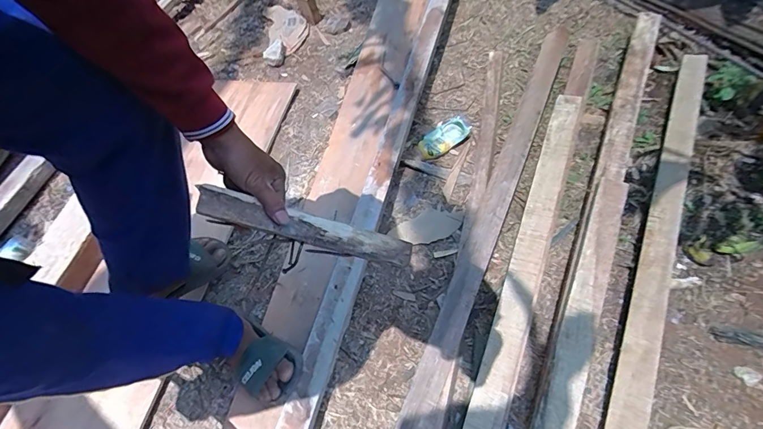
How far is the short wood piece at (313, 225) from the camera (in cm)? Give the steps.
Edges: (199, 197), (410, 258)
Physical span ≈ 28.7 cm
Span in the image = √((410 − 199)² + (258 − 197)²) = 220 px
Focal length ≈ 400 px
Distance from the camera = focal length × physical span / span in the image = 400 × 28.7 / 220 = 52.2 cm
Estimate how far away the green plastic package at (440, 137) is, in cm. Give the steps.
Edges: (420, 154), (467, 121)
Physical span ≈ 15.7 cm
Span in the image = √((467 − 420)² + (154 − 121)²) = 57 px
Distance from the camera = focal length × physical span / span in the image = 400 × 15.7 / 57 = 110.2 cm
